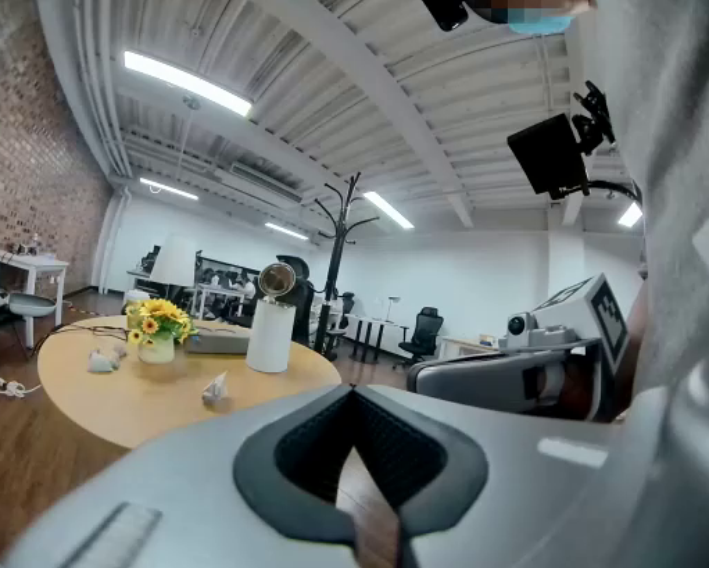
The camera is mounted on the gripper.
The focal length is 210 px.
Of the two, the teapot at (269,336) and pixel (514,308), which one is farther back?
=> Pixel (514,308) is deeper.
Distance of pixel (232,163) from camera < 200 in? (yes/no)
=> yes
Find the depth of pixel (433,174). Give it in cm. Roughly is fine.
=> Approximately 233 cm.
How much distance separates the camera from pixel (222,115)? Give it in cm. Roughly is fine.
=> About 183 cm from the camera.
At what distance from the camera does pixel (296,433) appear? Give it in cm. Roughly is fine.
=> 6 cm.
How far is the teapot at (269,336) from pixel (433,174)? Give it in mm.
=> About 2608 mm.
